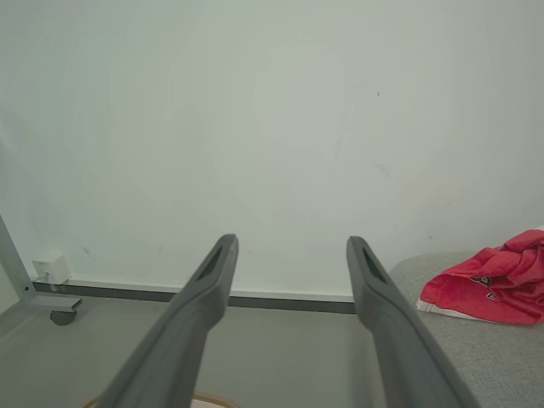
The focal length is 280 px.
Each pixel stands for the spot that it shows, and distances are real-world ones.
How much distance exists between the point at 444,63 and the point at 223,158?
0.513 m

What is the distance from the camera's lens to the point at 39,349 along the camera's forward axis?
73.2 centimetres

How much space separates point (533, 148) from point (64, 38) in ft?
3.513

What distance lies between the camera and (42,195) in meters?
0.820

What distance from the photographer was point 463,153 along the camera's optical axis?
0.561 metres

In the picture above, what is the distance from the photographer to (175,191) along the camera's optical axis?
733mm

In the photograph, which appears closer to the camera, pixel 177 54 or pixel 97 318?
pixel 177 54

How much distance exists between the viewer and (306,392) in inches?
22.28

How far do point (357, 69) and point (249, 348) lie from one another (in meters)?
0.687

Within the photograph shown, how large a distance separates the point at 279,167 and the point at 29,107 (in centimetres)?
66.0

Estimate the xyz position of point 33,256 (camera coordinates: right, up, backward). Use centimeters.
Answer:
(-74.6, -16.4, -89.8)

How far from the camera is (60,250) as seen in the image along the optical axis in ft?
2.901

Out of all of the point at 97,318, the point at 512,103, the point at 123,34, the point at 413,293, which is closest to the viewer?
the point at 413,293

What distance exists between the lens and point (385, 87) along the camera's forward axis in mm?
549

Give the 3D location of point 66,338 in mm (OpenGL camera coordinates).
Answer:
(-551, -360, -765)

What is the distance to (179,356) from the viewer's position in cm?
6.7

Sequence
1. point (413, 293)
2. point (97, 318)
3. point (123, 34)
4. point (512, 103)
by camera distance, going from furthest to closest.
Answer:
1. point (97, 318)
2. point (123, 34)
3. point (512, 103)
4. point (413, 293)

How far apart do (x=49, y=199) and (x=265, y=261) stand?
642mm

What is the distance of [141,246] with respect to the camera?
0.820 metres

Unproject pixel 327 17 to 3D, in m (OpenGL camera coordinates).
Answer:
(0.109, 0.365, -0.527)

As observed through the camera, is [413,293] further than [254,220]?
No

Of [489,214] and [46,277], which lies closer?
[489,214]

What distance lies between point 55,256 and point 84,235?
13.6 cm
